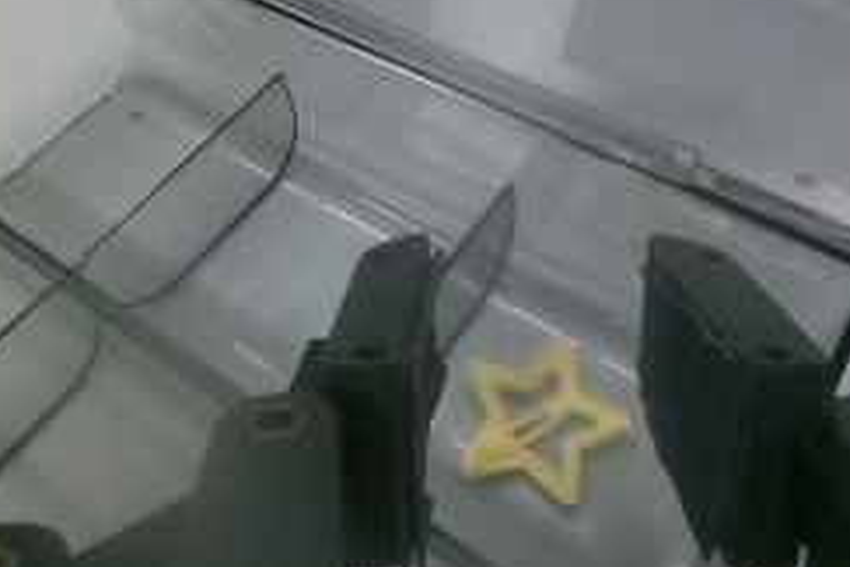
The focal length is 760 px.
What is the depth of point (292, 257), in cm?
16.5
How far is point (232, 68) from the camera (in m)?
0.18
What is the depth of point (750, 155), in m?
0.17
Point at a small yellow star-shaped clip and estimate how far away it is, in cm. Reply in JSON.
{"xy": [543, 428], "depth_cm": 13.9}
